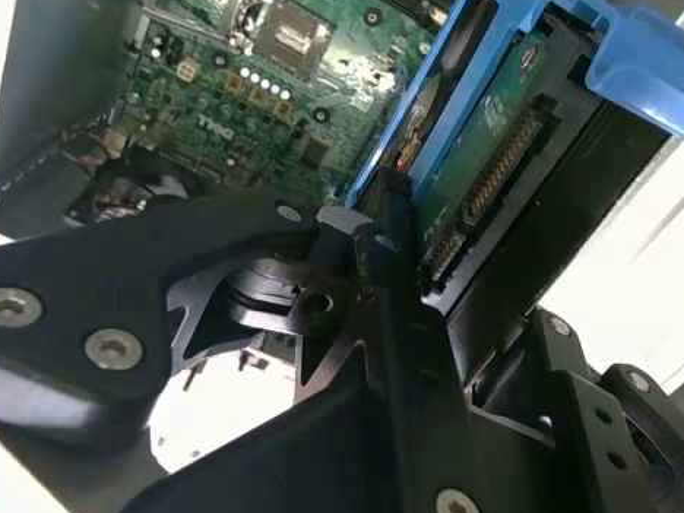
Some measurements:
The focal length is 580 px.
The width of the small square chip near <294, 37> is 4.2cm.
